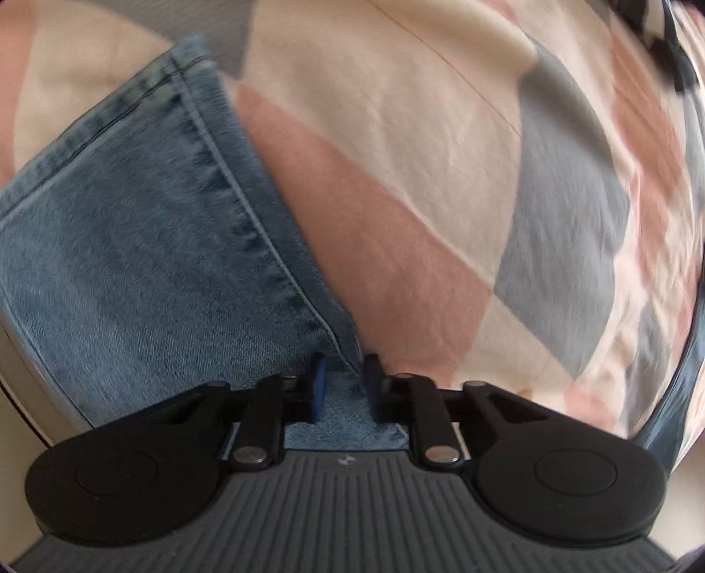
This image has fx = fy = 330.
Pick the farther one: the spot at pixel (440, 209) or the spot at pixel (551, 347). the spot at pixel (551, 347)
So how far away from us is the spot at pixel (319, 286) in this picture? about 4.7 in
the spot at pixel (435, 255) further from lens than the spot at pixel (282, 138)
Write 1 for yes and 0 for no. 1
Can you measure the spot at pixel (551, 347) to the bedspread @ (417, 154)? about 5.3 in
